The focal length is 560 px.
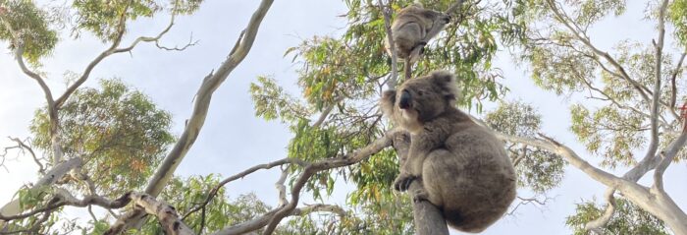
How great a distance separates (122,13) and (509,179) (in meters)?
11.8

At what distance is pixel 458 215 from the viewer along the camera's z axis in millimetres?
3176

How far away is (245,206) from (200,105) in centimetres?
356

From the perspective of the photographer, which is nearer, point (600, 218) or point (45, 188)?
point (45, 188)

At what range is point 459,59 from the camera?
24.3ft

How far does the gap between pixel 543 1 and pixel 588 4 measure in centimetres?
100

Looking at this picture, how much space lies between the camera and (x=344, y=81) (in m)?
6.62

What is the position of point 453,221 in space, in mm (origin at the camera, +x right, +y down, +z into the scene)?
(642, 605, 3246)

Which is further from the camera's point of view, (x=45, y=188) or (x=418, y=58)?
(x=418, y=58)

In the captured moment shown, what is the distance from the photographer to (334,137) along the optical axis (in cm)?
671

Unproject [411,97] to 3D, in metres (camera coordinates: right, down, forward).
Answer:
(0.44, -0.13, 3.57)

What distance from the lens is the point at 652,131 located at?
355 inches

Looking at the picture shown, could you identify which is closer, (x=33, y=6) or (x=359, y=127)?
(x=359, y=127)

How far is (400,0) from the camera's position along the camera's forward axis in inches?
336

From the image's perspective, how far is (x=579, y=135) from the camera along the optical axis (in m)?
13.4

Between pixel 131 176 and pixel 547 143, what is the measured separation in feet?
29.3

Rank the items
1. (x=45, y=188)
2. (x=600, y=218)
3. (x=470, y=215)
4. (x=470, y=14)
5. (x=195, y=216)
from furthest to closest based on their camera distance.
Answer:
1. (x=600, y=218)
2. (x=470, y=14)
3. (x=195, y=216)
4. (x=45, y=188)
5. (x=470, y=215)

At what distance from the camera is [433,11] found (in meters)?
7.75

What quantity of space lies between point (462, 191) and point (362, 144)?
3840 mm

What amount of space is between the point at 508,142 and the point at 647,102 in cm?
286

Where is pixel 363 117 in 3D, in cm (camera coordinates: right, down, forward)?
(24, 0, 655)

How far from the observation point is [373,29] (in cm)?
738

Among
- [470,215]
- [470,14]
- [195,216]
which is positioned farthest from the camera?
[470,14]
